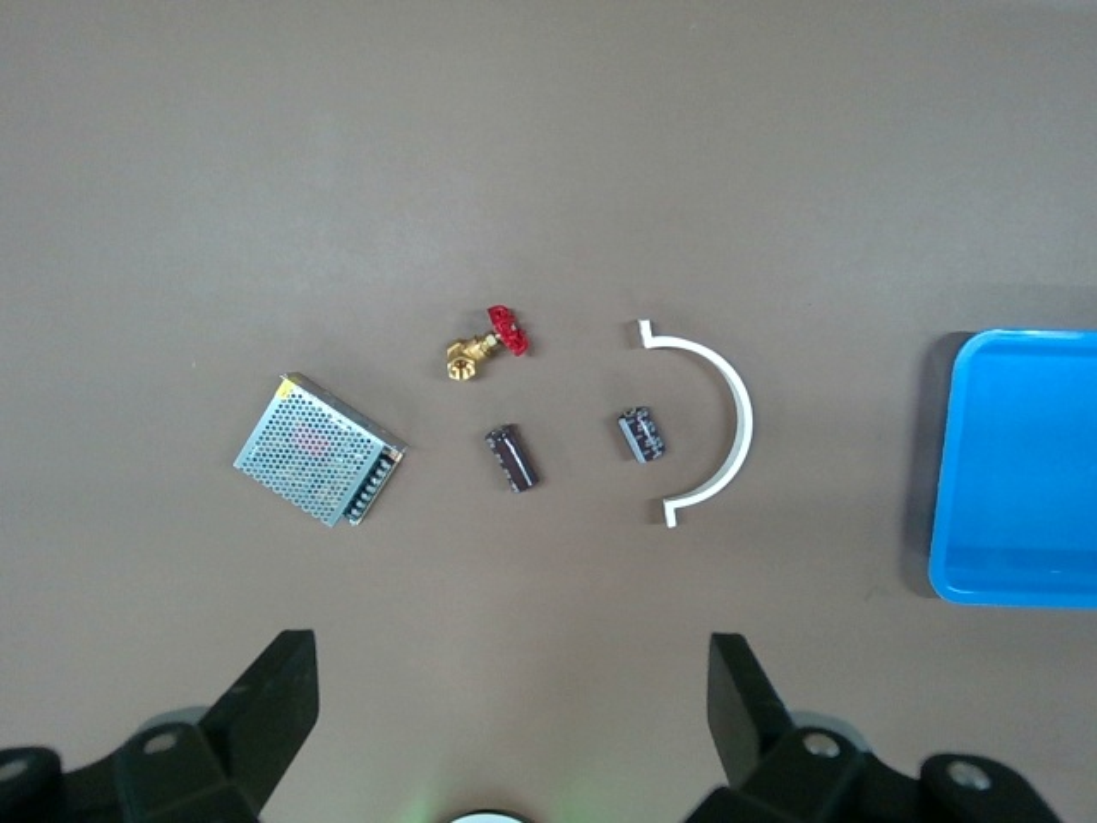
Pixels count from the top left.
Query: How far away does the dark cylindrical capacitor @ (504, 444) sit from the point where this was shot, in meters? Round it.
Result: Approx. 0.62 m
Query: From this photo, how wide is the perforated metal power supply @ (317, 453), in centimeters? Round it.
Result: Approx. 13 cm
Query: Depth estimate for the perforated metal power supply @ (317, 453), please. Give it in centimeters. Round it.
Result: Approx. 62 cm
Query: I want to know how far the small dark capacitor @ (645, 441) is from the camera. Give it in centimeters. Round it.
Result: Approx. 62 cm
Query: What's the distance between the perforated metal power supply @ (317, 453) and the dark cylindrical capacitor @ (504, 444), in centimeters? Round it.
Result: Approx. 17 cm
